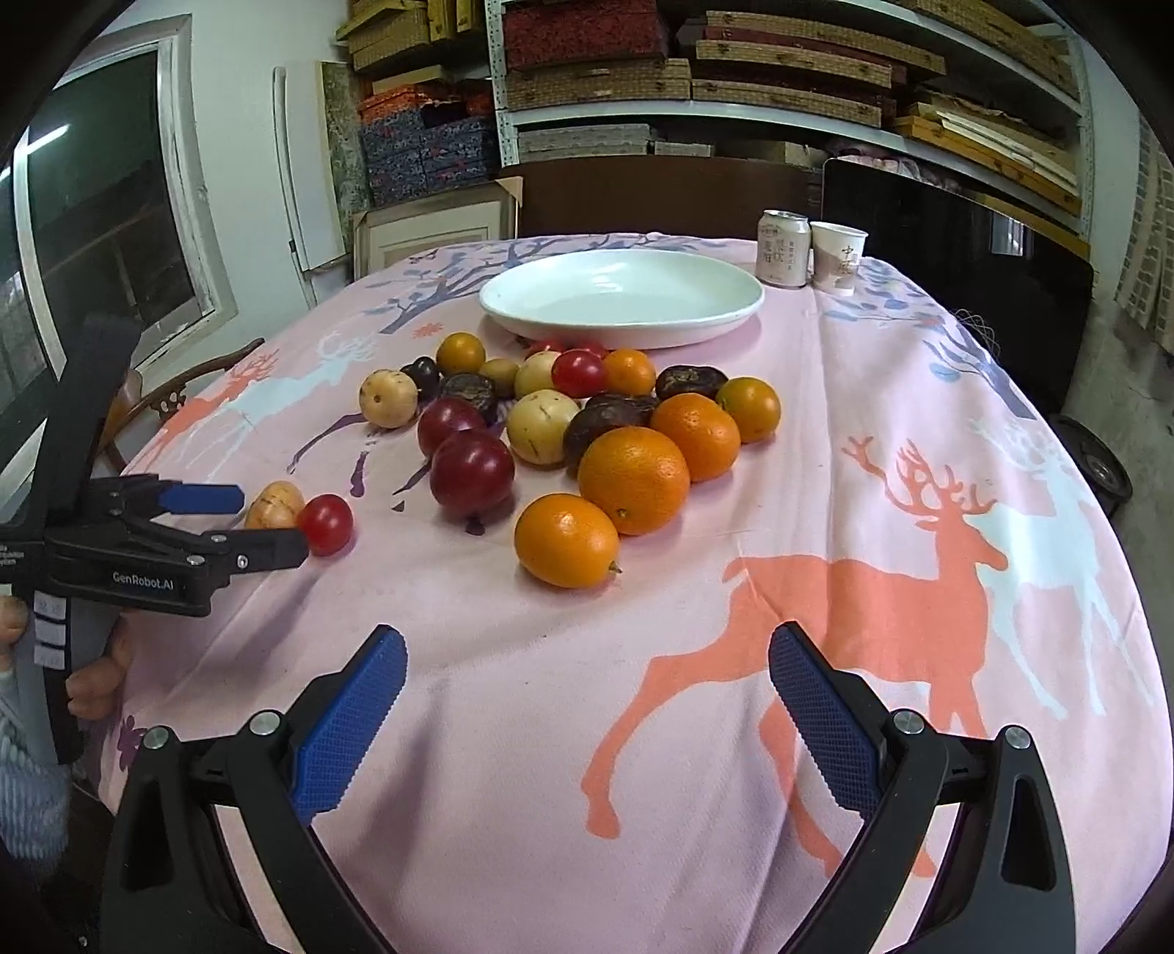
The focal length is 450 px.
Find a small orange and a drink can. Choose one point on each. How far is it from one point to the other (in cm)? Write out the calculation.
Small orange: at (706, 435), depth ≈ 20.1 cm
Drink can: at (784, 233), depth ≈ 41.5 cm
Difference in the image plane ≈ 32.2 cm
Depth difference = 41.5 - 20.1 = 21.4 cm
Distance = √(difference in the image plane² + depth difference²) = √(32.2² + 21.4²) = 38.7 cm
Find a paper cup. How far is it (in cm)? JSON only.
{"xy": [837, 246], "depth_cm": 40.4}
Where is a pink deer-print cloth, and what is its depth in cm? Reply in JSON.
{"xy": [585, 773], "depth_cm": 12.4}
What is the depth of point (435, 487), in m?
0.20
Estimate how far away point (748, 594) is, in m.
0.17
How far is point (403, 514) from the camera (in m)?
0.22
